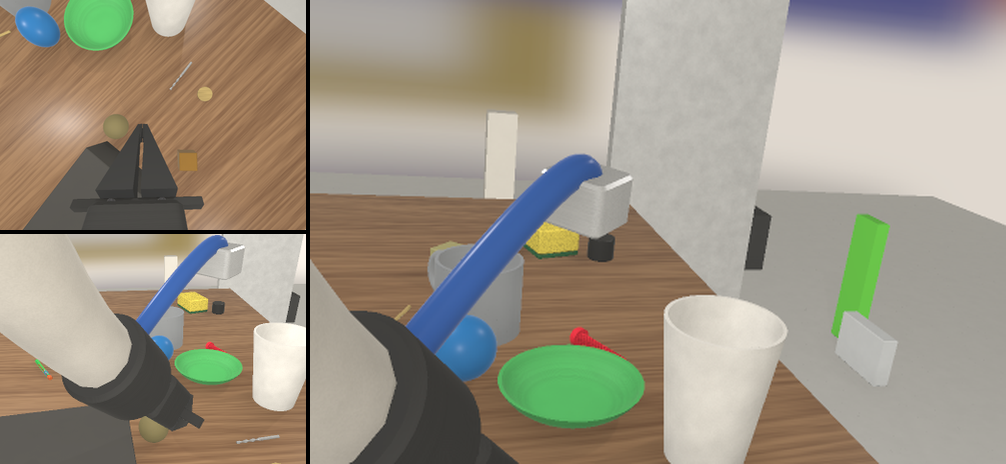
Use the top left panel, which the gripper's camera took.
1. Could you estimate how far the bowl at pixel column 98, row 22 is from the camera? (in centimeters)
I'd say 23.9 centimeters.
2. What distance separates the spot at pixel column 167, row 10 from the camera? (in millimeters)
Approximately 171 millimeters.
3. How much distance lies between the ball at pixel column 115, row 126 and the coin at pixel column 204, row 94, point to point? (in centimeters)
Roughly 15.4 centimeters in a straight line.
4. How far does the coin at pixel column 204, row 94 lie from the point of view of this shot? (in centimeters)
21.9 centimeters, roughly.
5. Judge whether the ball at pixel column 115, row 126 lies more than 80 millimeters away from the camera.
Yes
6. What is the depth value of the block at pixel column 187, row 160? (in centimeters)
It's 19.0 centimeters away.
